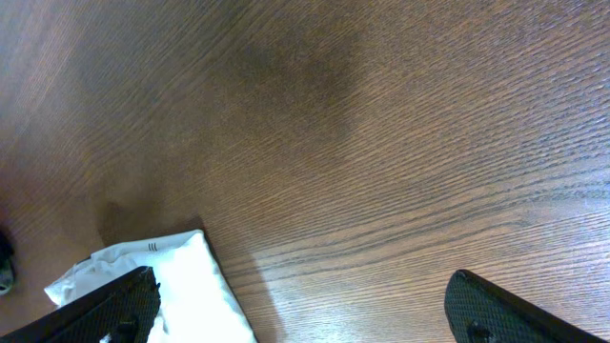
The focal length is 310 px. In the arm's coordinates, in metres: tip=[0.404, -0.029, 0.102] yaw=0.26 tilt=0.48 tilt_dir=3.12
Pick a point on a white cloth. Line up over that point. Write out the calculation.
White cloth: pixel (200, 317)
Spot straight below the gripper: (383, 179)
Offset right in the picture ≈ -0.148 m
Offset up in the picture ≈ -0.151 m
Picture right, in the arm's axes = (cos(yaw), sin(yaw)) = (cos(0.26), sin(0.26)) = (0.966, 0.257)
Picture up, in the arm's axes = (-sin(yaw), cos(yaw)) = (-0.257, 0.966)
Move = offset right · picture right + offset up · picture up = -0.148 · (0.966, 0.257) + (-0.151) · (-0.257, 0.966) = (-0.104, -0.184) m
New position = tip + move = (0.404, -0.029) + (-0.104, -0.184) = (0.300, -0.213) m
Length of the move = √((-0.104)² + (-0.184)²) = 0.211 m
Lined up before moving (within 0.02 m)? 0.211 ≥ 0.02, so no
